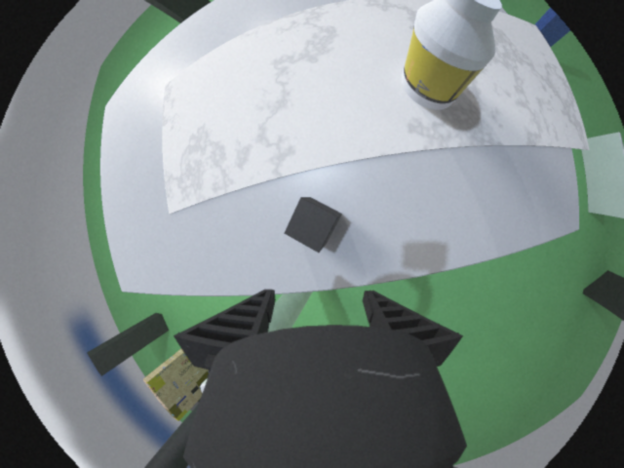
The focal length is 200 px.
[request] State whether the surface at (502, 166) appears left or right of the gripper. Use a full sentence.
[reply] Relative to the gripper, the surface at (502, 166) is on the right.
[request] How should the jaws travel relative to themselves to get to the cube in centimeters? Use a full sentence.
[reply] Using the gripper's own axes, the move from the fingertips to the cube is 0.4 centimeters left, 1.6 centimeters up and 6.4 centimeters forward.
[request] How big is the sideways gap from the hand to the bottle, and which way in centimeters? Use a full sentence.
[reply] Laterally, the bottle lies away from the gripper tips by 7.6 centimeters right.
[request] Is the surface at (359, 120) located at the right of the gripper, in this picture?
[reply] Yes.
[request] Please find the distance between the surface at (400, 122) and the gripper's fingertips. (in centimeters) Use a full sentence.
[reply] The distance from the fingertips to the surface at (400, 122) is 15.9 centimeters.
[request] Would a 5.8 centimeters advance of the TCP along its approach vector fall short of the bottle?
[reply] No.
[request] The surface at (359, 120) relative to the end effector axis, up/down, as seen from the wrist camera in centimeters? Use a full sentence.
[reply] Seen from the wrist camera, the surface at (359, 120) sits off the gripper axis vertically, at 10.0 centimeters up.
